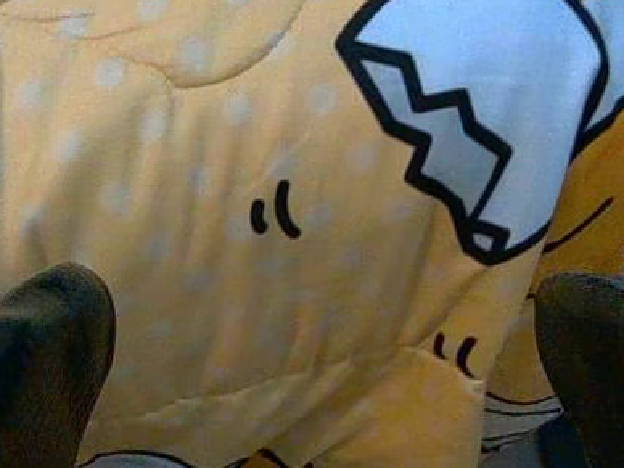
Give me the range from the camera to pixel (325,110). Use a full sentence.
Relative to the camera, pixel (325,110) sits at a depth of 22 centimeters.

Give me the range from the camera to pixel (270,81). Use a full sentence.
Relative to the camera, pixel (270,81) sits at a depth of 22 centimeters.

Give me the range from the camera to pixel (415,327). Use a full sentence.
Relative to the camera, pixel (415,327) sits at a depth of 29 centimeters.

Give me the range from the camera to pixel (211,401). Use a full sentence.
Relative to the camera, pixel (211,401) sits at a depth of 31 centimeters.

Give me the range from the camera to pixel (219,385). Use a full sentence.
Relative to the camera, pixel (219,385) sits at a depth of 30 centimeters.

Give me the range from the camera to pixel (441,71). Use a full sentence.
Relative to the camera, pixel (441,71) sits at a depth of 23 centimeters.

